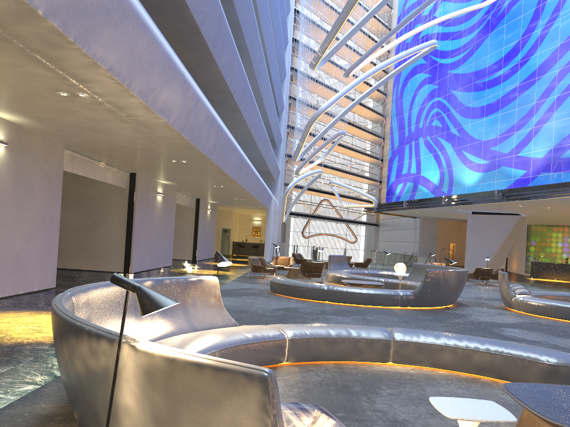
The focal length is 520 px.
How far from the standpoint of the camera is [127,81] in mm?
7211

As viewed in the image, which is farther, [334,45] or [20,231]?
[334,45]

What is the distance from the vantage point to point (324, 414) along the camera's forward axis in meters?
2.41

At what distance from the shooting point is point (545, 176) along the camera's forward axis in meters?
26.0

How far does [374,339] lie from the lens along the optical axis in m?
6.34

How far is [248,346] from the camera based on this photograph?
18.3ft

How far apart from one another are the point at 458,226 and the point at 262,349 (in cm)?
4746

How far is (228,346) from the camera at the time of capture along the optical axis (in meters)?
5.34

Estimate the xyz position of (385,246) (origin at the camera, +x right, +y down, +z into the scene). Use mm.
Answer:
(11240, 3725, 58214)

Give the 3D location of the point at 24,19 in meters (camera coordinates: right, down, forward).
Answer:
(-2.51, -1.87, 5.08)

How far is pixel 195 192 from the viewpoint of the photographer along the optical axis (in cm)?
2454

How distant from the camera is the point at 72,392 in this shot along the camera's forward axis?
2.88 meters

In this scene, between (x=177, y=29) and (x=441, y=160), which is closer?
(x=177, y=29)

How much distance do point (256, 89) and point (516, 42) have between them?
1457cm

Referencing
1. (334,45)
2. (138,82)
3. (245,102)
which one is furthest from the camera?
(334,45)

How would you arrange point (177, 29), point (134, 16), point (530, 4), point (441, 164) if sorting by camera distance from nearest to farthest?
point (134, 16) < point (177, 29) < point (530, 4) < point (441, 164)

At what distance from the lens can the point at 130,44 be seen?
22.2 ft

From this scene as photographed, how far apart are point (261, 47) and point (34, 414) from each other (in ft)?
63.9

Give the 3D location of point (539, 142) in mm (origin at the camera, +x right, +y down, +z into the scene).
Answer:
(12907, -3582, 26669)

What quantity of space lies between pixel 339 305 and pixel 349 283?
239 centimetres

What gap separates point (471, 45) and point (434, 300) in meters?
25.4

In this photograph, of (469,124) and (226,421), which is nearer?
(226,421)

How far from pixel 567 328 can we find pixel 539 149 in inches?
713
